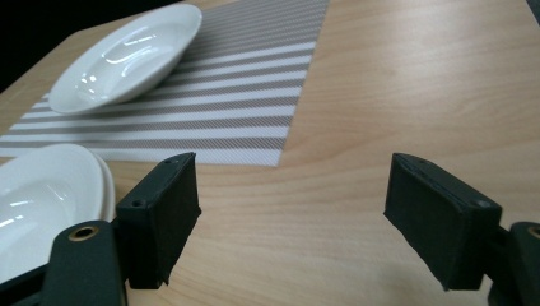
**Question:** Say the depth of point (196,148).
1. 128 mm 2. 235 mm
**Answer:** 2.

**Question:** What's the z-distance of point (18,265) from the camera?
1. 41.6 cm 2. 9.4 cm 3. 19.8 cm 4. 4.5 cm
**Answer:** 3.

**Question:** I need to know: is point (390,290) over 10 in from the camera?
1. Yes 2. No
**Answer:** 2.

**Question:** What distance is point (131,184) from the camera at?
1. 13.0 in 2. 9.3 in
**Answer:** 2.

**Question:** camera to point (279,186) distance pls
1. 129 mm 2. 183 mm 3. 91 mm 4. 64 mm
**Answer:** 2.

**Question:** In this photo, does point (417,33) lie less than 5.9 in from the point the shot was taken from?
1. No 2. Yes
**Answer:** 1.

